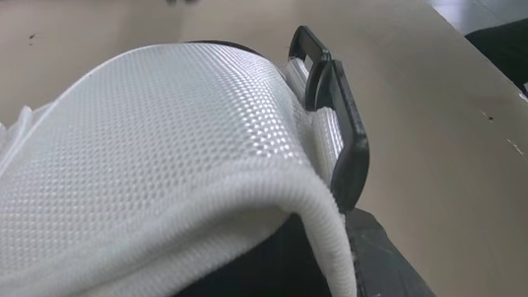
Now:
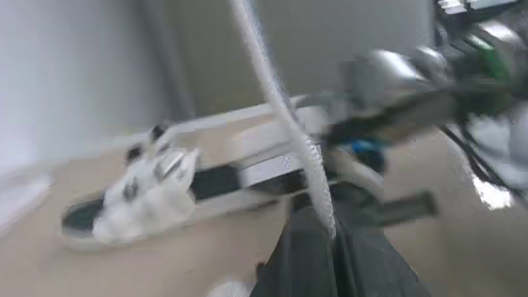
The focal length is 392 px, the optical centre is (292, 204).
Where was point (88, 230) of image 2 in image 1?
out of view
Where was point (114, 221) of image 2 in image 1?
out of view
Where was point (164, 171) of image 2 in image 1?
out of view
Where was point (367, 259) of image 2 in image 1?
on the gripper
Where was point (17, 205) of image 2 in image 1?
out of view
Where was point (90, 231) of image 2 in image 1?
out of view
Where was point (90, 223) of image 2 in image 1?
out of view
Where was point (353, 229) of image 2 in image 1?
on the gripper
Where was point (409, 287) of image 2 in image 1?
on the gripper
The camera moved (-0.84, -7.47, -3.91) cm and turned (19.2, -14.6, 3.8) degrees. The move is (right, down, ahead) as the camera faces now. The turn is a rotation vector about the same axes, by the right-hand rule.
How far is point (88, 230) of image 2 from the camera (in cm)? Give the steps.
Same point in image 1: out of view, so can't triangulate
Estimated depth ≈ 37.8 cm
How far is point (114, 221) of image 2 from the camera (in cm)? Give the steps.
Same point in image 1: out of view, so can't triangulate
Estimated depth ≈ 37.6 cm
